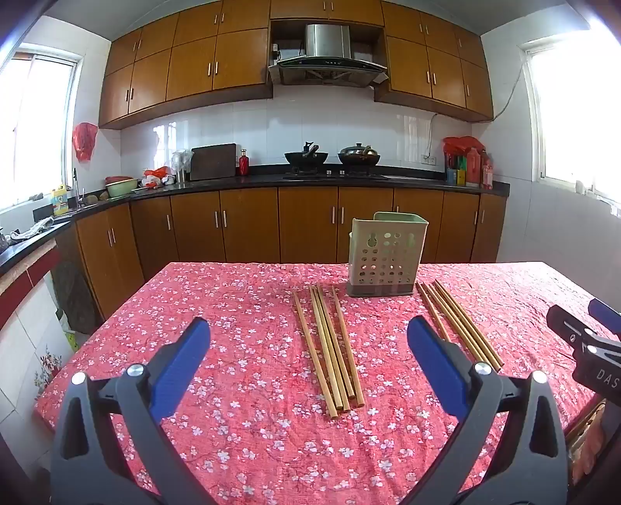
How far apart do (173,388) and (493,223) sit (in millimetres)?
2231

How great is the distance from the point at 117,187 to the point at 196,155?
781 millimetres

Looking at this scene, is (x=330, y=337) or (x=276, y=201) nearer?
(x=330, y=337)

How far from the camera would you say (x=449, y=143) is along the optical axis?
1.776 metres

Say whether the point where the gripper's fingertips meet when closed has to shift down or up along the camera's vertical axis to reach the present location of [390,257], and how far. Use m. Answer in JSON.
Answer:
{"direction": "up", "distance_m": 0.028}

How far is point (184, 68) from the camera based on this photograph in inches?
47.82

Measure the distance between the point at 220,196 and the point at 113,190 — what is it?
1158 millimetres

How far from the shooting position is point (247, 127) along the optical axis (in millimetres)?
1764

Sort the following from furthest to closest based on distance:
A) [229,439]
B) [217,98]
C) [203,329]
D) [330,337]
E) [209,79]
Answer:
[217,98] → [209,79] → [330,337] → [229,439] → [203,329]

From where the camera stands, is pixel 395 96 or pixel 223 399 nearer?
pixel 223 399

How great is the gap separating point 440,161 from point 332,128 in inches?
42.96

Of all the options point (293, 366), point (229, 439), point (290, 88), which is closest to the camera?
point (229, 439)

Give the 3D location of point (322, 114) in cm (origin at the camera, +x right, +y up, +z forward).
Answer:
(10.6, 116.9, 176.2)

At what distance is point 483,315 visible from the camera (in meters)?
0.335

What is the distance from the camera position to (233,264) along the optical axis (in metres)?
0.542

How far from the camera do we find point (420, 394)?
0.213 metres

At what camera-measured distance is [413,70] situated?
1320 millimetres

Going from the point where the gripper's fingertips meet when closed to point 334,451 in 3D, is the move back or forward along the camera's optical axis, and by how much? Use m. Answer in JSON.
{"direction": "forward", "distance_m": 0.029}

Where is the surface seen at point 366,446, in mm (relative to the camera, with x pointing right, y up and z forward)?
(52, -177, 162)

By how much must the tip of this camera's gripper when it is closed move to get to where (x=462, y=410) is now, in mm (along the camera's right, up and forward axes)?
(51, -17, -76)

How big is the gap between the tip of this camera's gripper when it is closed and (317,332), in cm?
21.4

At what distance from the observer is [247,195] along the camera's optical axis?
142.4 cm

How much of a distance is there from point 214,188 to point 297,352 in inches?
53.49

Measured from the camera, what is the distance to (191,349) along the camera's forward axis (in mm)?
87

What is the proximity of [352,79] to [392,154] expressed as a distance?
2.479 feet

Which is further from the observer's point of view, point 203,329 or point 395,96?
point 395,96

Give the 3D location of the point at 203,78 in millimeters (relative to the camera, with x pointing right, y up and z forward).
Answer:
(-780, 1285, 1269)
